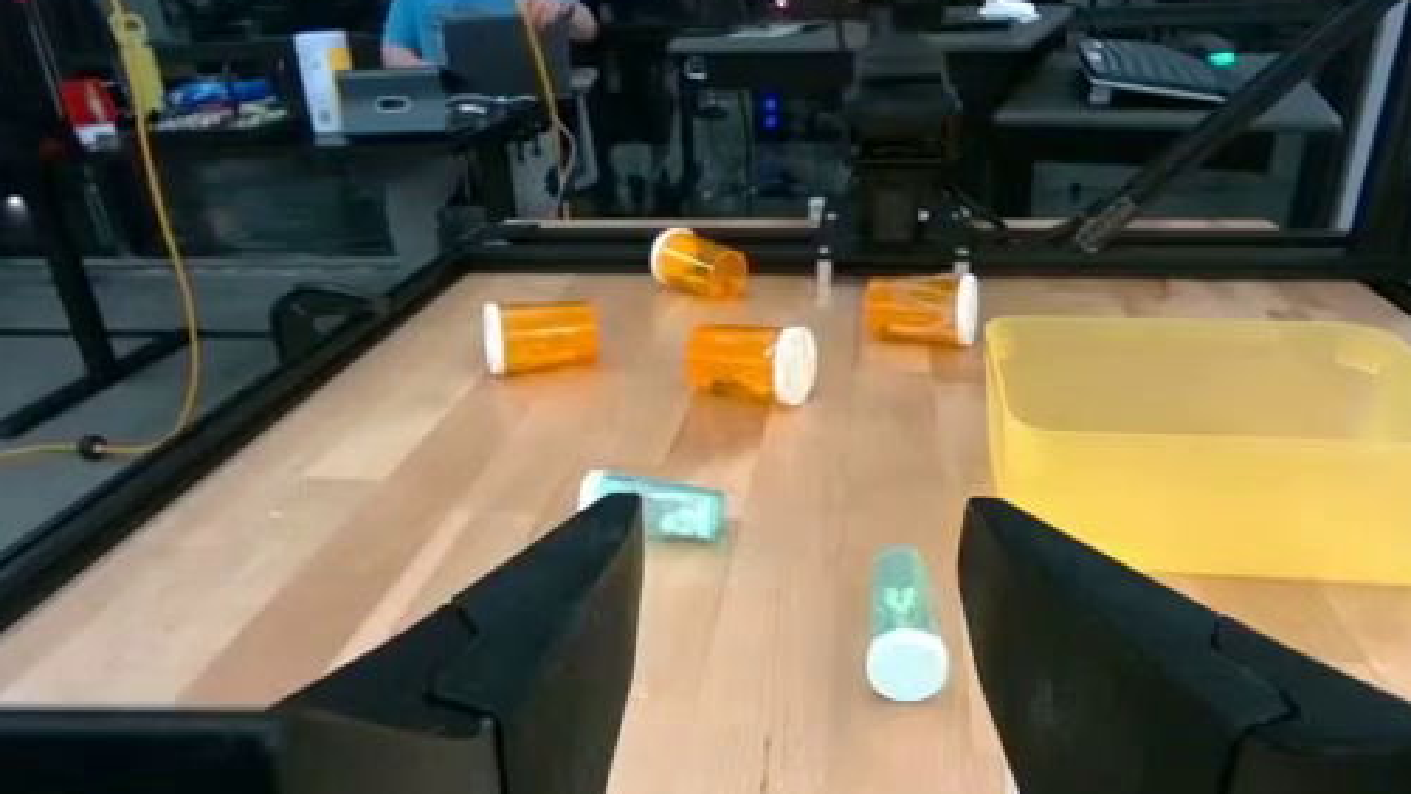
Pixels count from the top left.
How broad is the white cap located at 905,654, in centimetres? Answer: 2.8cm
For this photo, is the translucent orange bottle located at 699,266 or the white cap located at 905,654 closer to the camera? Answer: the white cap
